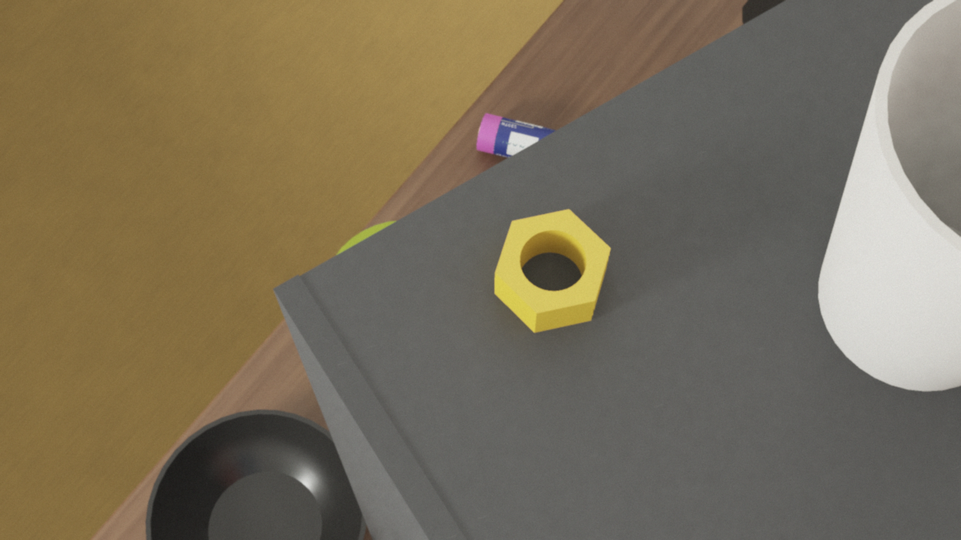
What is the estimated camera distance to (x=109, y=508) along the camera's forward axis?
5.277 ft

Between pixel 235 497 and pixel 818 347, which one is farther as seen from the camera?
pixel 235 497

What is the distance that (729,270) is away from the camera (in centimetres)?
41.3

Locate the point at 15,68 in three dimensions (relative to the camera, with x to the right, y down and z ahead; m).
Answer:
(-0.681, -0.295, 1.867)

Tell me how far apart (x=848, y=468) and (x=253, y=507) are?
1.576 ft

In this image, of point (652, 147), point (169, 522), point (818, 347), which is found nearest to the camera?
point (818, 347)

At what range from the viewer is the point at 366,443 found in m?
0.402

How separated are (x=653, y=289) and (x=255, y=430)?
1.419 ft

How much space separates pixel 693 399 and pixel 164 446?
134.4 centimetres

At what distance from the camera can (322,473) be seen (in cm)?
78.6

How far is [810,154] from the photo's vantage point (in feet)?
1.410

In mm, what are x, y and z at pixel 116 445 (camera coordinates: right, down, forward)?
(-468, 226, 1641)

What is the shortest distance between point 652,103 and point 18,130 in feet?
5.151

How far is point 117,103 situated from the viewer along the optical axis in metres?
1.843

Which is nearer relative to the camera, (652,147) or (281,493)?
(652,147)

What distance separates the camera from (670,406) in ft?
1.295

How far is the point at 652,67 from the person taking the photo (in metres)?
0.917
